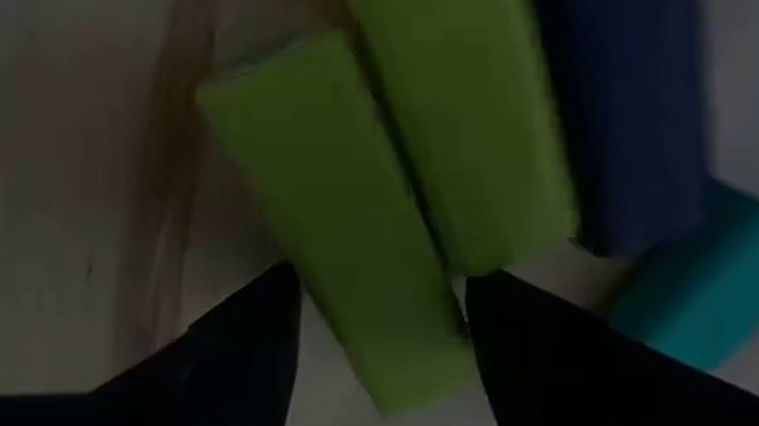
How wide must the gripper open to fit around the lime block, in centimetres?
Approximately 2.4 centimeters
